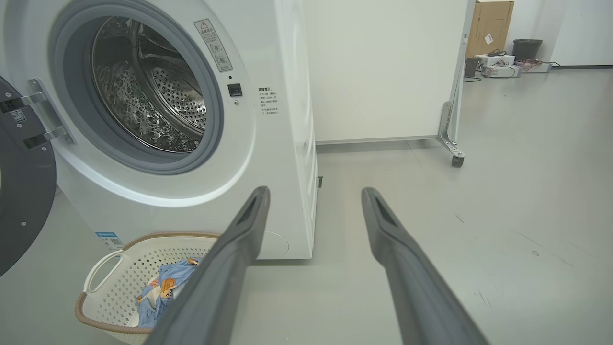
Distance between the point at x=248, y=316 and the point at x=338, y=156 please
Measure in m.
0.751 metres
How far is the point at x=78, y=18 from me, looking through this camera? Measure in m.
0.341 metres
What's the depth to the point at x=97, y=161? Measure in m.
0.480 metres
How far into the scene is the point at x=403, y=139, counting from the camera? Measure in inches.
40.9 inches
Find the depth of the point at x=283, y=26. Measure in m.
0.335 metres
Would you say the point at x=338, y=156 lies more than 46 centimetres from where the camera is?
yep
